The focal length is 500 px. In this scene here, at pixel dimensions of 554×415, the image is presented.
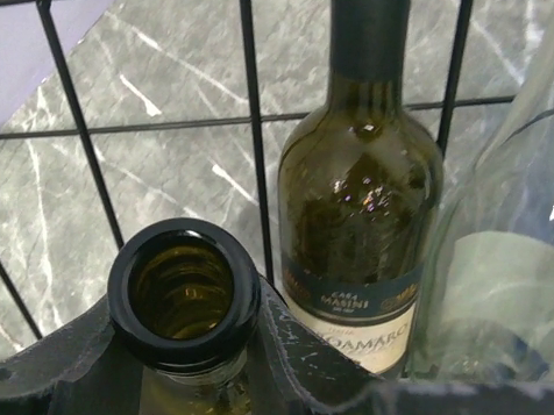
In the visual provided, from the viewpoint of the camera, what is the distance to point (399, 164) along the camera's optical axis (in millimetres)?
215

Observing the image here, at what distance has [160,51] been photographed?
41.0 centimetres

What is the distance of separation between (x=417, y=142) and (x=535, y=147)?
0.047 m

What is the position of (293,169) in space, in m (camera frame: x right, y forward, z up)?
(0.007, 0.226, 0.017)

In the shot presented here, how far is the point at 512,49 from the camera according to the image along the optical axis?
1.305 ft

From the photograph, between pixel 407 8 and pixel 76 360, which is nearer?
pixel 76 360

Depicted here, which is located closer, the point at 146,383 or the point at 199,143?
the point at 146,383

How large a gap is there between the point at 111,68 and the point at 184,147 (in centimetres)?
9.4

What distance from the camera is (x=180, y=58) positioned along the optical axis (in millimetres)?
409

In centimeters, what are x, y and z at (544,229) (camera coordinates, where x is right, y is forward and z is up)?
(11.5, 23.1, -1.0)

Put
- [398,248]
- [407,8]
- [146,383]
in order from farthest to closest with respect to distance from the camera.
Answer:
[398,248] > [407,8] > [146,383]

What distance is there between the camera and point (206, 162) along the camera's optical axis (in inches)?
15.73

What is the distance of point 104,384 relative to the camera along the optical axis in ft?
0.289

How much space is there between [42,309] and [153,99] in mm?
196

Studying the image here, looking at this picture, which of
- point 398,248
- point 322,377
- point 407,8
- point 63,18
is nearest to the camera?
point 322,377

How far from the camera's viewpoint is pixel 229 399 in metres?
0.148

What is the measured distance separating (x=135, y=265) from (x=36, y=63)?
1.153 feet

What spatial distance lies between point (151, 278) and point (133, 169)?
0.294 meters

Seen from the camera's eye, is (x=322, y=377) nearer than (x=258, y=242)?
Yes

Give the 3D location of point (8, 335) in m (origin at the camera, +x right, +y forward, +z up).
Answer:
(-0.224, 0.392, -0.107)

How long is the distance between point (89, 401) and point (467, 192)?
0.703 feet

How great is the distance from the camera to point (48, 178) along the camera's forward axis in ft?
1.324

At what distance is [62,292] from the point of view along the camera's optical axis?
0.394 m
